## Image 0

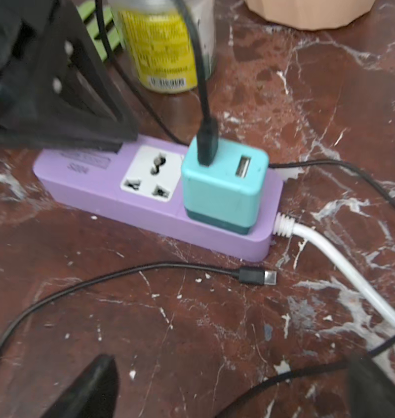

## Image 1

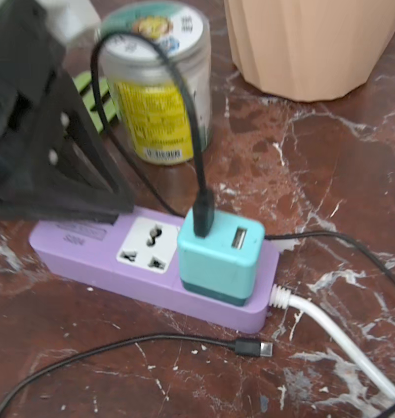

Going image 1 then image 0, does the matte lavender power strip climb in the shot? Yes.
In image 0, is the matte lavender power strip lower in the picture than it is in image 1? No.
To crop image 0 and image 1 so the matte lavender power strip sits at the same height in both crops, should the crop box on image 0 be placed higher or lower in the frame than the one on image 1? Higher.
